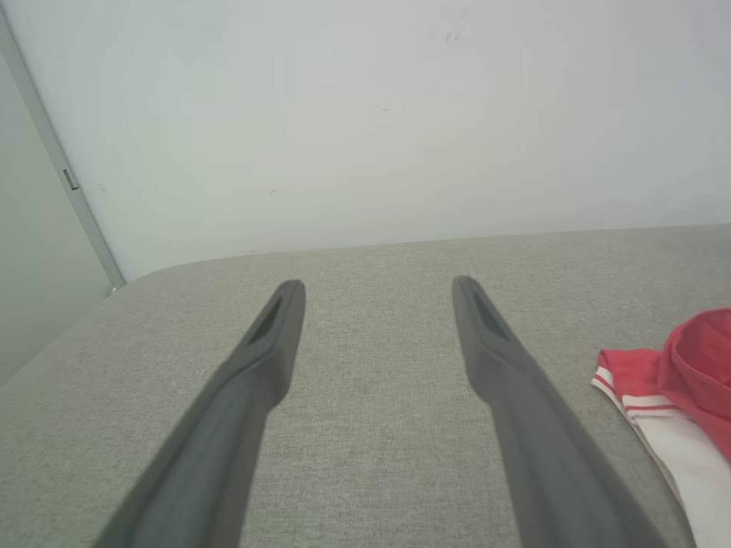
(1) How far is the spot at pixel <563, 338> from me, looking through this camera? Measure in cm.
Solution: 28.9 cm
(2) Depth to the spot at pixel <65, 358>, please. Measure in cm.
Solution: 38.2 cm
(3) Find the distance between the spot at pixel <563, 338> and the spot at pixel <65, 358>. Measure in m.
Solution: 0.464 m
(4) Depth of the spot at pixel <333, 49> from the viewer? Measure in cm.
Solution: 55.8 cm
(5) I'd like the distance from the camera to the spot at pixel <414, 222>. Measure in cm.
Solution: 68.0 cm
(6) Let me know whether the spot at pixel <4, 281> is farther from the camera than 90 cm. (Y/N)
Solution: N
